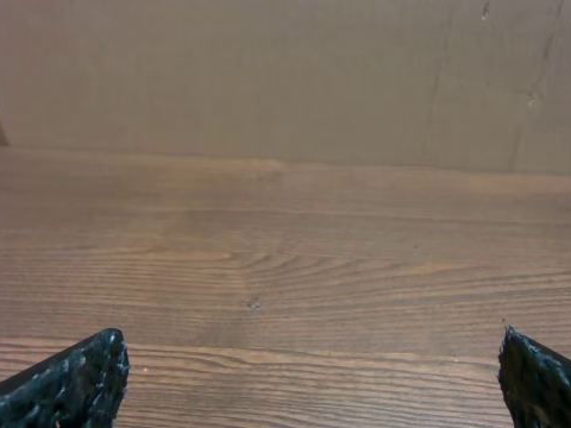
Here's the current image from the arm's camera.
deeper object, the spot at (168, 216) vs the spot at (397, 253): the spot at (168, 216)
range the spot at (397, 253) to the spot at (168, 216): 11 inches
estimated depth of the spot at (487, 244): 16 inches
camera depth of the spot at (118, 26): 22 inches
